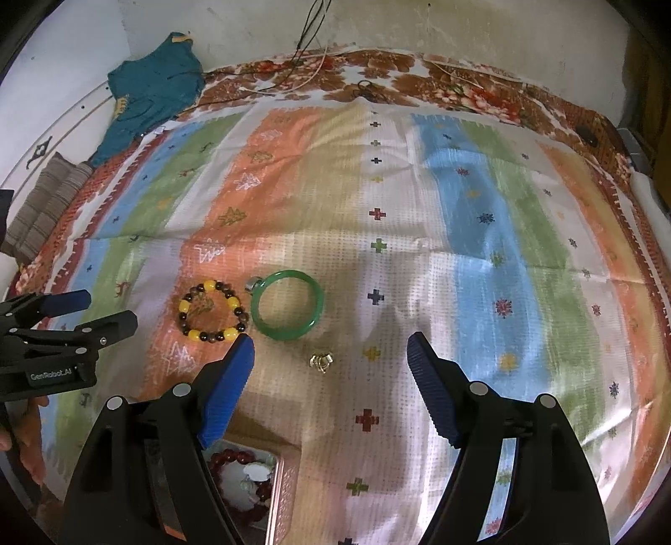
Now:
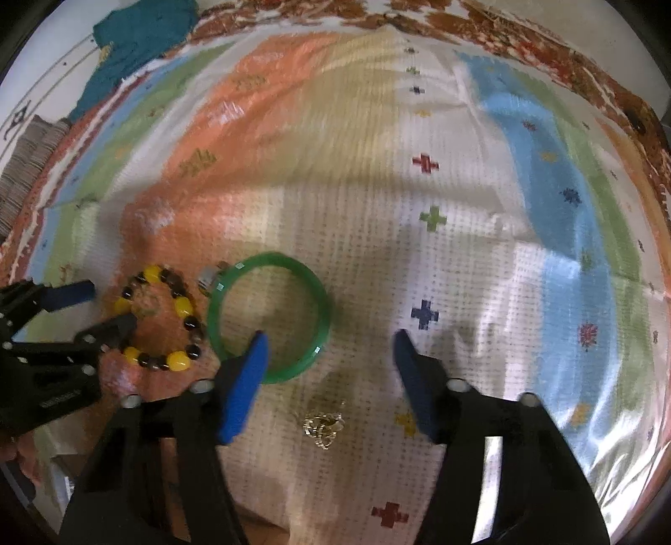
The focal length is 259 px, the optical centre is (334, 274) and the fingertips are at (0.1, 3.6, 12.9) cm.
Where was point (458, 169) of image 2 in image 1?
[398, 215]
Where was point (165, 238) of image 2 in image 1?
[218, 263]
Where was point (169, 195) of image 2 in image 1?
[217, 236]
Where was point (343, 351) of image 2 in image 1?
[331, 319]
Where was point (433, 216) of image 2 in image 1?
[378, 244]
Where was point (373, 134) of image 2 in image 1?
[345, 198]
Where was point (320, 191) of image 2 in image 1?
[315, 235]
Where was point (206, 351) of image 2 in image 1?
[249, 327]
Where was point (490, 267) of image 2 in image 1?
[414, 268]
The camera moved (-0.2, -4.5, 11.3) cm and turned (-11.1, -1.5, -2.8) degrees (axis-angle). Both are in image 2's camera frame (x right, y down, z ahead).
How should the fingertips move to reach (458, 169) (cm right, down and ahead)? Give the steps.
Match in image 1: (398, 215)
Lens distortion: too large to triangulate
Estimated depth ~ 16.3 cm
Right of the camera ~ 9.0 cm
Down from the camera ~ -7.7 cm
From the fingertips = (right, down, depth) - fingertips = (9.0, -7.7, 16.3) - (0.1, 3.6, 12.9) = (8.9, -11.3, 3.4) cm
Between the fingers? no
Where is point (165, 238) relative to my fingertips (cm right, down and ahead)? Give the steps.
Match in image 1: (218, 263)
Lens distortion: too large to triangulate
Estimated depth ~ 15.5 cm
Right of the camera ~ -12.1 cm
Down from the camera ~ -2.6 cm
From the fingertips = (right, down, depth) - fingertips = (-12.1, -2.6, 15.5) - (0.1, 3.6, 12.9) = (-12.2, -6.2, 2.6) cm
Between the fingers? no
